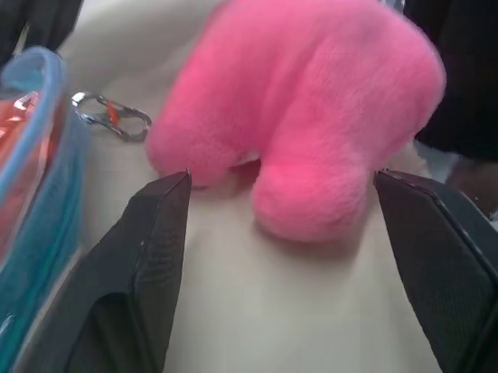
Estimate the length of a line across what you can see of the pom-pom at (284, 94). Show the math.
Real size ≈ 7.7 cm
Endpoints: (196, 46), (393, 153)
Size in the image = √((393 - 196)² + (153 - 46)²) = 224 px
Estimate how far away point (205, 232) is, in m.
0.128
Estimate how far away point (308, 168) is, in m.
0.107
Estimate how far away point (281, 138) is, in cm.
11.5
